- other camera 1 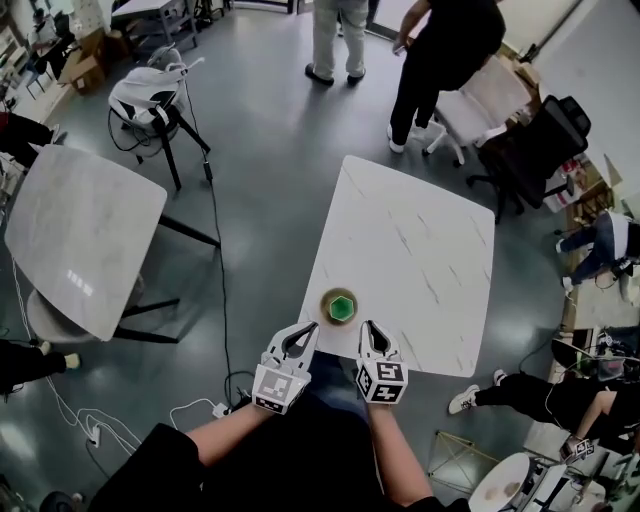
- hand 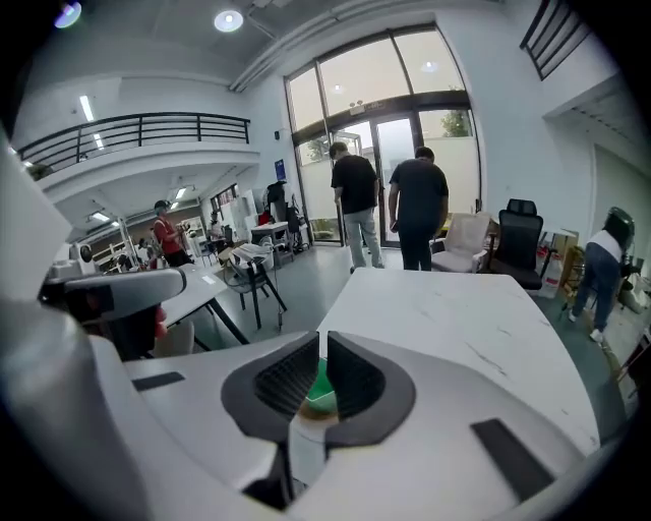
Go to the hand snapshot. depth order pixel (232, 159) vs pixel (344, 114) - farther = Pixel (232, 159).
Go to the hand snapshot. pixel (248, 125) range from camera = 316 centimetres.
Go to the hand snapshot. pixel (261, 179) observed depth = 363 centimetres.
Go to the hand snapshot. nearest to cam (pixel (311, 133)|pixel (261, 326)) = Pixel (261, 326).
